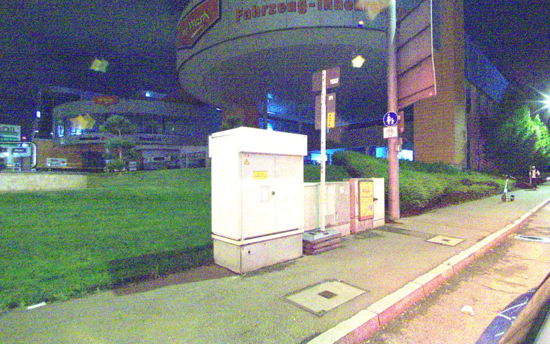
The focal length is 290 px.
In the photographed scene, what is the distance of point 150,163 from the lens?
6514 cm

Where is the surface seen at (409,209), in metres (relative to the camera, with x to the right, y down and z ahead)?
(4.19, 1.12, 9.18)

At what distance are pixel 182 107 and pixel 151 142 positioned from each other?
309 inches

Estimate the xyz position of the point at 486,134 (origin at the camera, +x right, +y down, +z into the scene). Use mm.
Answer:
(26114, -4405, 36303)

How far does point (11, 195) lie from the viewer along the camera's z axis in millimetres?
5482

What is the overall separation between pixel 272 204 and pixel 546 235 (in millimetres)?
6892

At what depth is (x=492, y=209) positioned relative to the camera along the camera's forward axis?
10.5 m

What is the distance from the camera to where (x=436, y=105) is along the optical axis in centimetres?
2502

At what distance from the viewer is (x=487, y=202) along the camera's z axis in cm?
1296

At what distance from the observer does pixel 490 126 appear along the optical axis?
30.7 m

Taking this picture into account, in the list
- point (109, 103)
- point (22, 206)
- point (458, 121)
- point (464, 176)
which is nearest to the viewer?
point (22, 206)

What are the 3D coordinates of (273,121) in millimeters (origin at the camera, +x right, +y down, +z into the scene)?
(-321, -10908, 65080)

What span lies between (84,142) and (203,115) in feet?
65.7

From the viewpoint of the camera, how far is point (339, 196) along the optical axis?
6.11 m

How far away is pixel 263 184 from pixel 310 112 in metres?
47.0

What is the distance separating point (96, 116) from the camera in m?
54.3

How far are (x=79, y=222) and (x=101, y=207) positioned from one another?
84 centimetres

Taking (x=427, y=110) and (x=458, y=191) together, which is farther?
(x=427, y=110)

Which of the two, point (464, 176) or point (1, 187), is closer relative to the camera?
point (1, 187)

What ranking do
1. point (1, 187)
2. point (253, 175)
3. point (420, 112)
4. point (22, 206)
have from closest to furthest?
point (253, 175), point (22, 206), point (1, 187), point (420, 112)

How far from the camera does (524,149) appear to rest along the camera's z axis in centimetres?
2769

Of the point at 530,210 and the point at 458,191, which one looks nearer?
the point at 530,210

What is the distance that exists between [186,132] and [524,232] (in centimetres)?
6130
